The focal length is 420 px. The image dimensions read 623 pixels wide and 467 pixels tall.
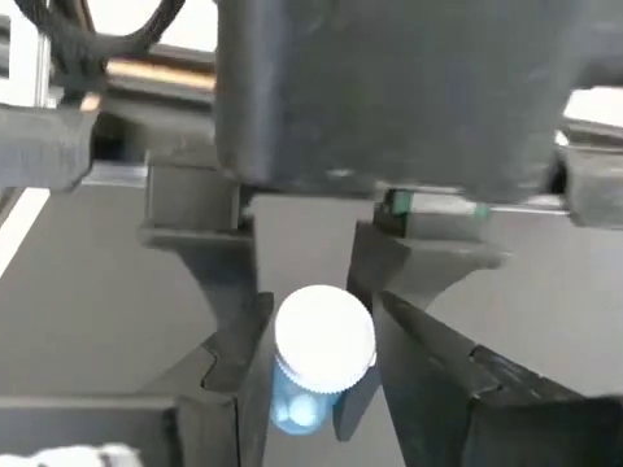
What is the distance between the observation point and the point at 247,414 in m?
0.07

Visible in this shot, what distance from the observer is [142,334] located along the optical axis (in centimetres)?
25.7

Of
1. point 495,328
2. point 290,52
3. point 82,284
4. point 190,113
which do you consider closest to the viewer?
point 290,52

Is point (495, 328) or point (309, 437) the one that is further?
point (495, 328)

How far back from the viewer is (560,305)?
324mm

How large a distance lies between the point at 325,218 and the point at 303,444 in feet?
0.52

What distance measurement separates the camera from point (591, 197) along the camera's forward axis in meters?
0.10

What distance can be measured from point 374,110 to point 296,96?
10 millimetres

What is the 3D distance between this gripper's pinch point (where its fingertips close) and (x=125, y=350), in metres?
0.19

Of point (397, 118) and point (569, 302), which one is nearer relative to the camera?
point (397, 118)

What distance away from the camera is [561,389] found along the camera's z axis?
0.206 feet

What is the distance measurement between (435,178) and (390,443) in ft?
0.76

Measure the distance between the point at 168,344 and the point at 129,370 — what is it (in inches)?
1.05

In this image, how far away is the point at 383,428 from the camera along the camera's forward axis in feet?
0.83

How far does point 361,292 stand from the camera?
0.13 meters

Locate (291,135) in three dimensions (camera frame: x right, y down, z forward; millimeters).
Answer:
(-3, -13, 56)

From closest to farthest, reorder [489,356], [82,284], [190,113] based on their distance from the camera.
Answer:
[489,356] < [82,284] < [190,113]

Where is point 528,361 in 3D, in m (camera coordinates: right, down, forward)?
(0.148, 0.087, 0.296)

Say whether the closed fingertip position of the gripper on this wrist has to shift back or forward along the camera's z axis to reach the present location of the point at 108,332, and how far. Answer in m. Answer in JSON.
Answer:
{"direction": "forward", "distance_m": 0.144}

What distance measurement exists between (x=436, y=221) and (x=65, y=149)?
0.09 metres

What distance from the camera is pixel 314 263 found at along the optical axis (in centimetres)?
30.5

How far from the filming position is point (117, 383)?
0.24 m

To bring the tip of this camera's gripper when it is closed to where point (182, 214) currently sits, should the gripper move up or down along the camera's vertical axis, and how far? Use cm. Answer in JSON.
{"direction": "up", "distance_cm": 2.4}

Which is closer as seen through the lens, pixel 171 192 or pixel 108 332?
pixel 171 192

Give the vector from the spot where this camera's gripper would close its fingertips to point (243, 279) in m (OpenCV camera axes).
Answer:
(-0.021, -0.006, 0.006)

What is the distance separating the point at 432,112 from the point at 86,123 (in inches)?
3.05

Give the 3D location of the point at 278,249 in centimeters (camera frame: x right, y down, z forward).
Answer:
(-2.5, 1.2, 30.6)
